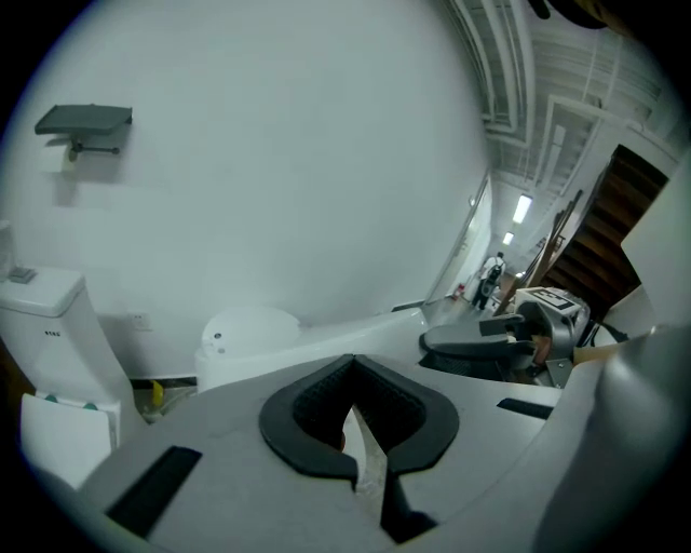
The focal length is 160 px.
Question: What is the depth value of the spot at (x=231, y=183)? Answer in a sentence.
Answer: Measured from the camera, the spot at (x=231, y=183) is 37.6 centimeters away.

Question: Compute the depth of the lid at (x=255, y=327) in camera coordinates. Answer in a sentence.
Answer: From where the picture was taken, the lid at (x=255, y=327) is about 50.6 centimeters away.

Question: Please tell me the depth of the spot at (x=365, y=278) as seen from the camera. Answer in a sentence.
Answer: The spot at (x=365, y=278) sits 103.8 centimeters from the camera.

